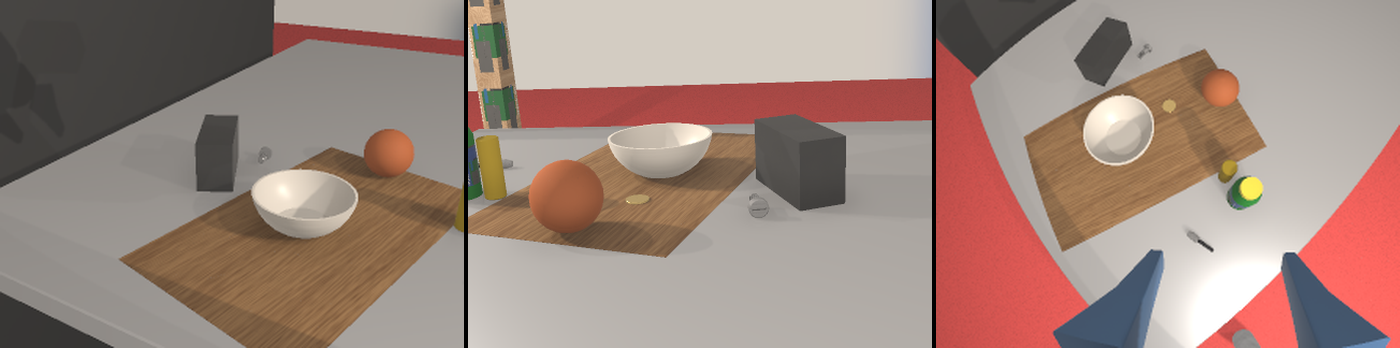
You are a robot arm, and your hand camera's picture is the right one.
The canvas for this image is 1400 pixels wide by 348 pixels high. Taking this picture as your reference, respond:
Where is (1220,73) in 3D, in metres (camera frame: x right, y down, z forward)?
(0.082, -0.166, 0.422)

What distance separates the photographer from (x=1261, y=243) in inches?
16.69

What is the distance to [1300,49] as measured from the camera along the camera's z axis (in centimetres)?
49.4

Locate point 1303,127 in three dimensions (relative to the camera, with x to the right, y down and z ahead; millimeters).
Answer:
(249, -85, 458)

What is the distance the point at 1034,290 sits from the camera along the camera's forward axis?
108.9cm

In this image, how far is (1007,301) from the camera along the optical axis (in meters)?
1.086

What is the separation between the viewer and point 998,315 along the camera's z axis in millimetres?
1075

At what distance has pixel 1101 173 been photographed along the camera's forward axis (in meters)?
0.471

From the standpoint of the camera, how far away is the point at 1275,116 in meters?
0.467

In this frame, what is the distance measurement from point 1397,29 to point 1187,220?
771 mm

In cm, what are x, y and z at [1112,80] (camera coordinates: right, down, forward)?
(-11.3, -17.7, 50.8)

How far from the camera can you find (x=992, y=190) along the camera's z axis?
120.2 centimetres

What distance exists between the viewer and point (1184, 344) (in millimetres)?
401
